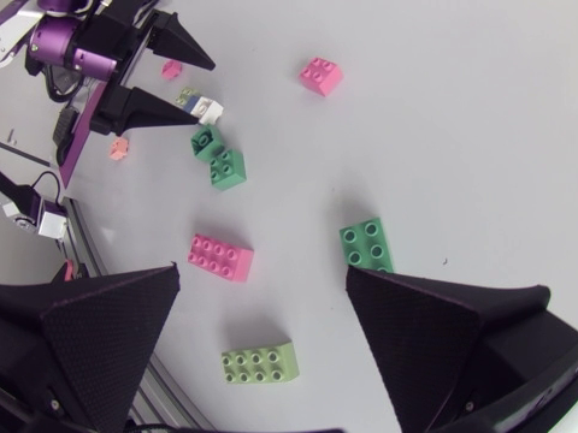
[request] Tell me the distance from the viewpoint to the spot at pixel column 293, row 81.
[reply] about 0.276 metres
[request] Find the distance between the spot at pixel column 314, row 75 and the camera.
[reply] about 0.236 metres
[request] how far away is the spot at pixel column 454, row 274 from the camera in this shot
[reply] about 0.167 metres
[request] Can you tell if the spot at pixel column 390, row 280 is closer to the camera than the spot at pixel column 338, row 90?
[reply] yes
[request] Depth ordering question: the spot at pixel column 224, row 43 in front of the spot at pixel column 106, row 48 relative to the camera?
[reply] no
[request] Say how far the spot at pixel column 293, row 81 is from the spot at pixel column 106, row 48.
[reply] about 0.196 metres
